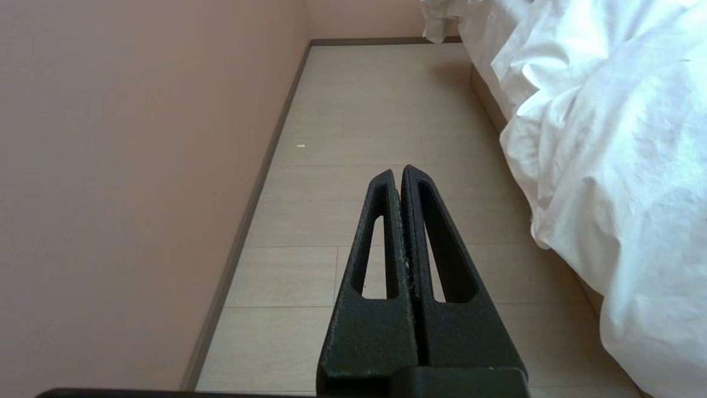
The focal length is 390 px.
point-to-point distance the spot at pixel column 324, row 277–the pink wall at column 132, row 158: 56.0 centimetres.
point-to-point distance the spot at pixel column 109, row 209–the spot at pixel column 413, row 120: 116.7 centimetres.
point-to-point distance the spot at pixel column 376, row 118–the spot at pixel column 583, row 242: 110.2 centimetres.
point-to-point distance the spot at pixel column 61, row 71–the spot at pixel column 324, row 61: 156.6 centimetres.
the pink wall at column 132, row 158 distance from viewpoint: 57.7 centimetres.
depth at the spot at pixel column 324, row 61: 190.2 centimetres.
